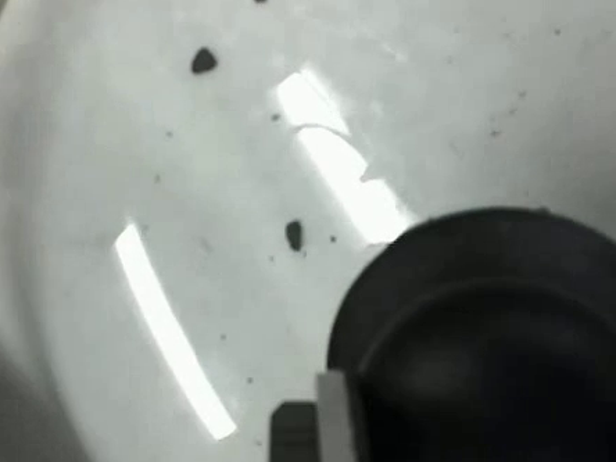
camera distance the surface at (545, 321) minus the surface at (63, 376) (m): -0.10
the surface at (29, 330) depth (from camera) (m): 0.25
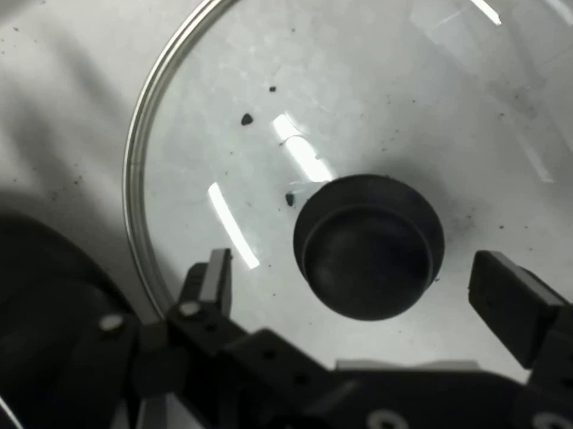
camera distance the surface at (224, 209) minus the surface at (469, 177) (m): 0.03
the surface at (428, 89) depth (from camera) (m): 0.19
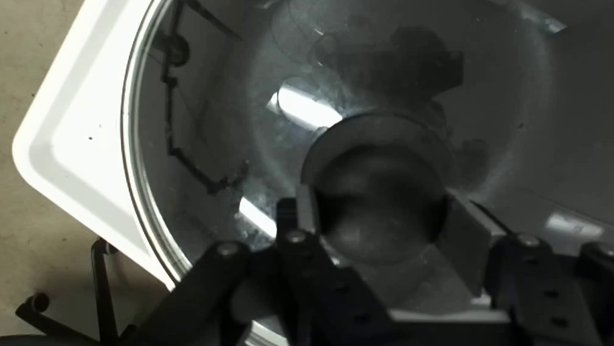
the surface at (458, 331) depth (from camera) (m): 0.09
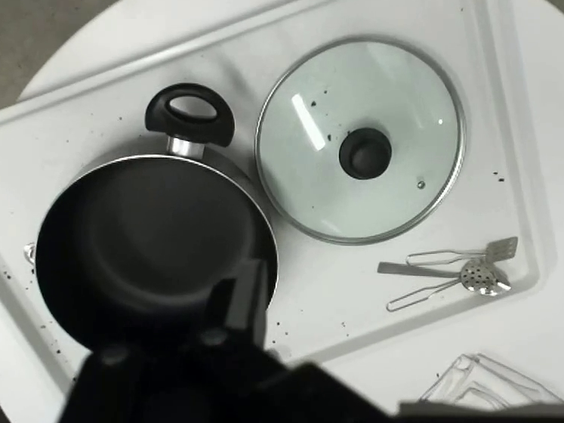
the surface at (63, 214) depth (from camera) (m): 0.61
